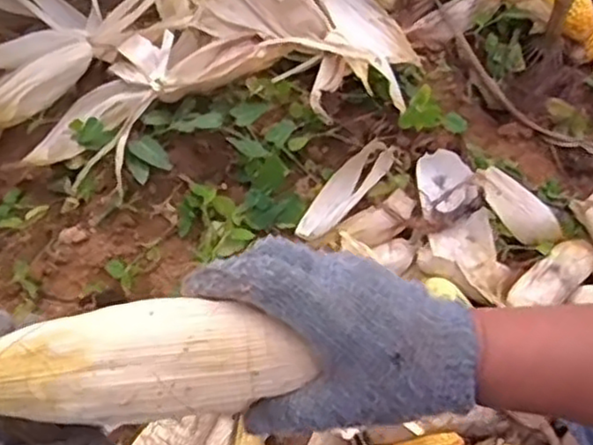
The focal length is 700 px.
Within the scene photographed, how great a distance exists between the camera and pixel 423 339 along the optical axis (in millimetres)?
374

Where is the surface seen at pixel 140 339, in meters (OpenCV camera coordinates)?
(-0.075, 0.057, 0.338)

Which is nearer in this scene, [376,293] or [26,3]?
[376,293]

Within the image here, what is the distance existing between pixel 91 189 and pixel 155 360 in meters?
0.706

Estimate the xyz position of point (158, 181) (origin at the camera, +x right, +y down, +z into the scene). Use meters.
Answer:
(-0.189, -0.055, 0.965)

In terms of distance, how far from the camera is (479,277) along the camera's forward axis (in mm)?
896

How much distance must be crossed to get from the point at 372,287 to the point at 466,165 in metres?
0.623

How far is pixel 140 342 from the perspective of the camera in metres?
0.337

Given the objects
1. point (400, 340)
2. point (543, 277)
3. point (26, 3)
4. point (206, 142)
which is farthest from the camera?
point (26, 3)

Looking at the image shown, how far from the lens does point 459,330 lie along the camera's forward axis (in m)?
0.381

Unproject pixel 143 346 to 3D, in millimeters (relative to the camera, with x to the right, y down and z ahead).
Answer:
(-73, 60, 336)

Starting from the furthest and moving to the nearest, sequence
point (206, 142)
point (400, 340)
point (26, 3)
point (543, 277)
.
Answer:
point (26, 3) > point (206, 142) > point (543, 277) > point (400, 340)

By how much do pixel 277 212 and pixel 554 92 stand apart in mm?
514

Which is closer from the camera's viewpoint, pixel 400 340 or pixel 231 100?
pixel 400 340

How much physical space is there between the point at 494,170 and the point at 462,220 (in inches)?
4.42

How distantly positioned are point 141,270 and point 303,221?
22.3 centimetres

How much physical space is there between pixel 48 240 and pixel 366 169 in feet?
1.487

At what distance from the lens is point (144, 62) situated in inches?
40.60

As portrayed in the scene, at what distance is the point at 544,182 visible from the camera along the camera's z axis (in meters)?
1.040

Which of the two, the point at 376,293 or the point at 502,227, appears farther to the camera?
the point at 502,227

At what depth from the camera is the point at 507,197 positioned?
0.982 meters

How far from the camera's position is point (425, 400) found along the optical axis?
1.227ft

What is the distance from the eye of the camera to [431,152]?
102.0 centimetres
